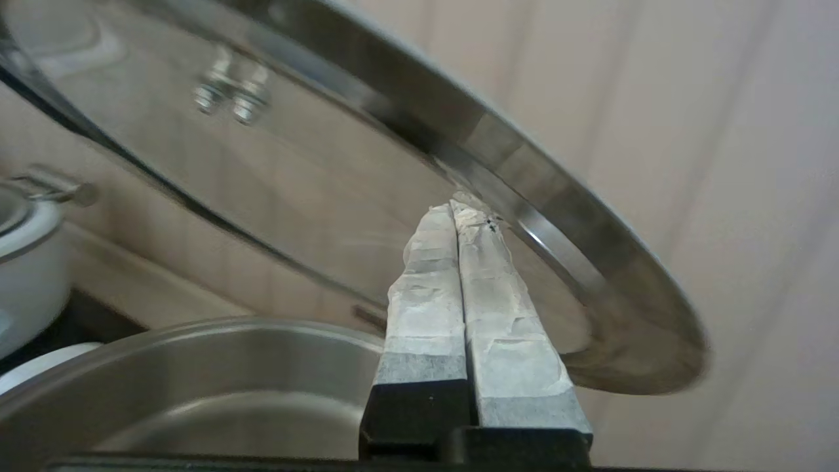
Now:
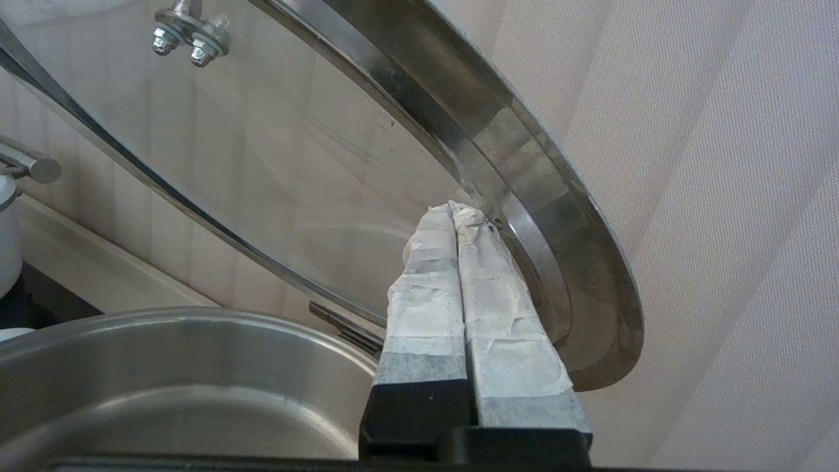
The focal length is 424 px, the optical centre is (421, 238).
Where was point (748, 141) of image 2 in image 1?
[782, 134]
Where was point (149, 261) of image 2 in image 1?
[187, 278]
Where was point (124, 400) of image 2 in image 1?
[190, 410]
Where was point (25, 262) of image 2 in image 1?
[72, 286]
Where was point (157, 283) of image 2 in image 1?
[198, 298]
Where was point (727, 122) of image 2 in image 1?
[760, 117]
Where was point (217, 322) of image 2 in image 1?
[272, 332]
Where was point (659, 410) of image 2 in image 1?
[703, 400]
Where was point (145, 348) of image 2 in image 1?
[208, 359]
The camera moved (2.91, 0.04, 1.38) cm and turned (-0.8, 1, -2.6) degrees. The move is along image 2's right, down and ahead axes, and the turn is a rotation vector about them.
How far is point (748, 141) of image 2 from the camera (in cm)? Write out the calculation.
Same point in image 1: (782, 134)
Lens distortion: small
With the camera's turn undone = (782, 134) rotated by (0.8, -1, 2.6) degrees = (775, 145)
Parallax in x = 775 − 748 = 27 px
Pixels from centre = 775 − 421 = 354 px
Depth = (focal length × move right − pixels from centre × move ahead) / parallax = (424 × 2.91 − 354 × 1.38) / 27 = (1233.84 − 488.52) / 27 = 745.32 / 27 = 27.6 cm
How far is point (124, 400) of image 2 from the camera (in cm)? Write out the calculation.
Same point in image 1: (190, 410)
Lens distortion: small
With the camera's turn undone = (190, 410) rotated by (0.8, -1, 2.6) degrees = (174, 394)
Parallax in x = 174 − 124 = 50 px
Pixels from centre = 174 − 421 = -247 px
Depth = (focal length × move right − pixels from centre × move ahead) / parallax = (424 × 2.91 − (-247) × 1.38) / 50 = (1233.84 − (-340.86)) / 50 = 1574.7 / 50 = 31.5 cm
